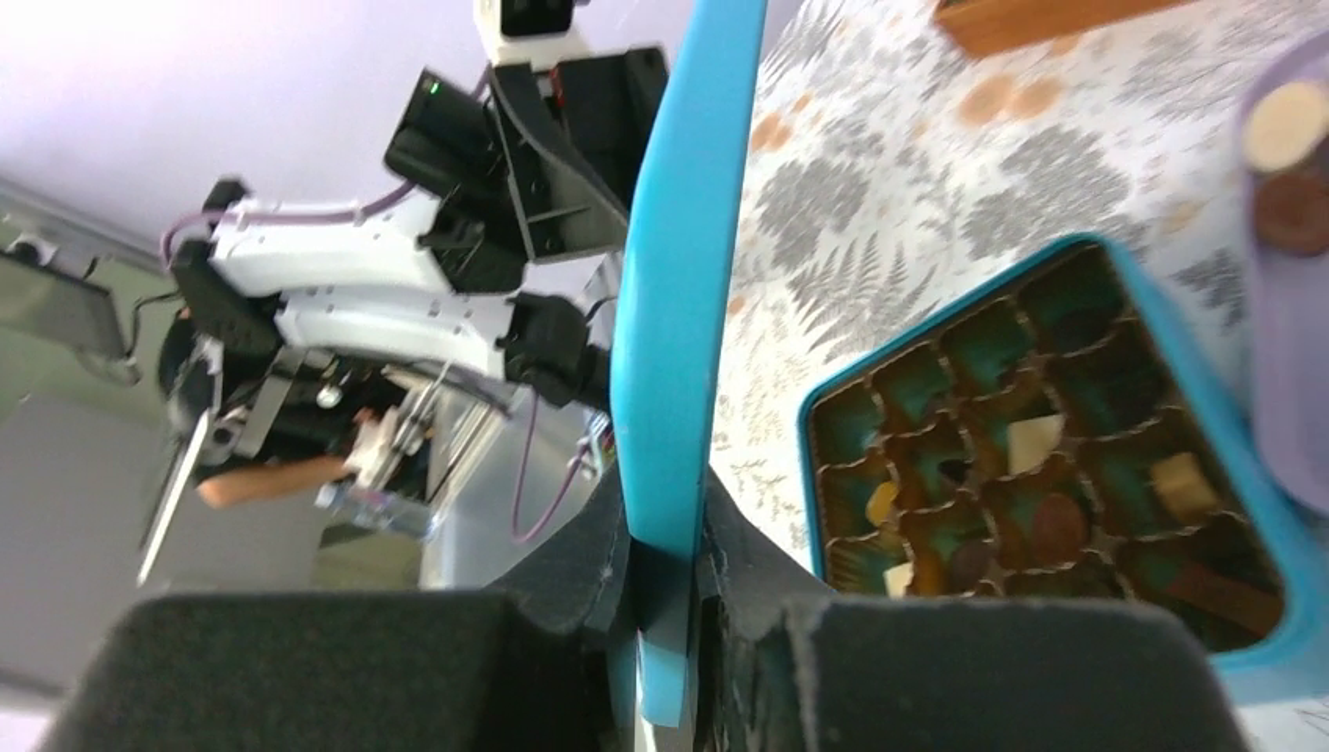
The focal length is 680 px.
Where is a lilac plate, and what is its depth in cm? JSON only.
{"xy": [1285, 278], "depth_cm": 27.4}
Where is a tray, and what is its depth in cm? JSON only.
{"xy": [994, 367], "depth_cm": 33.7}
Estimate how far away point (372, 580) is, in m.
2.540
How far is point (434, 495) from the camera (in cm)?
113.4
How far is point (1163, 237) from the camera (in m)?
0.325
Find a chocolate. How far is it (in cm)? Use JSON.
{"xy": [1293, 195], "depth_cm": 26.9}
